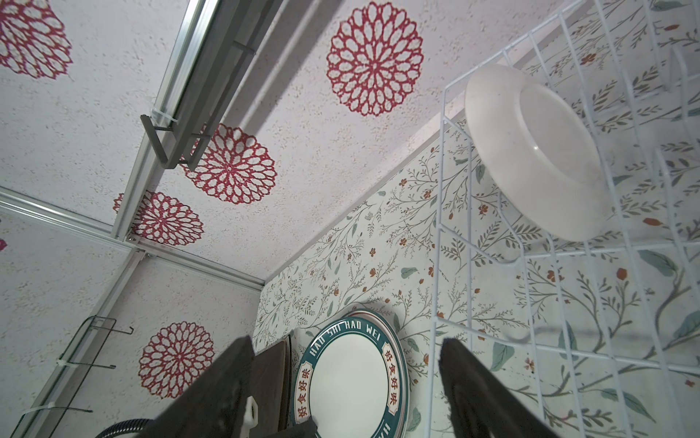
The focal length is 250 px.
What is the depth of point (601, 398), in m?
0.199
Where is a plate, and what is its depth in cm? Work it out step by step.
Location: (533, 142)
Edge pixels: (485, 66), (591, 237)
Size in pixels = √((591 - 485)² + (237 - 66)²) = 201 px
True size ≈ 16.9 cm
Depth = focal length · true size / size in pixels = 250 · 16.9 / 201 = 21.0 cm
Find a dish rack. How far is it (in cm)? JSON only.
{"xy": [518, 265], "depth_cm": 28.4}
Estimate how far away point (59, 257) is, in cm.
58.8
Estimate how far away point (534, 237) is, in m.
0.283
